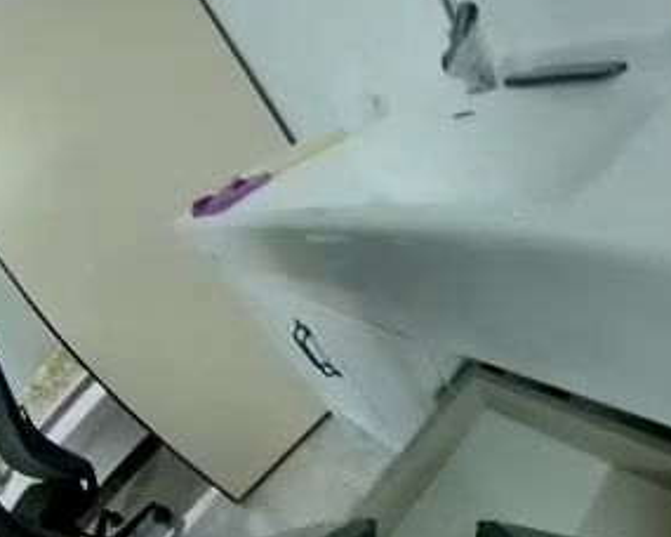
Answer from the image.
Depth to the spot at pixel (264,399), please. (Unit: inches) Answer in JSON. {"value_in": 43.8}
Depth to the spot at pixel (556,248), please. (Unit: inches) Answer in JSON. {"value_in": 3.6}
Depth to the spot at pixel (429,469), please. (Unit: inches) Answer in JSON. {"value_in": 11.7}
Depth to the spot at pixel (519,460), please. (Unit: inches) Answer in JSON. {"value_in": 10.4}
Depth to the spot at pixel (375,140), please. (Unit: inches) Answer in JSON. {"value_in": 28.6}
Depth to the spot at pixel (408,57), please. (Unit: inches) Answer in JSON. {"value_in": 26.2}
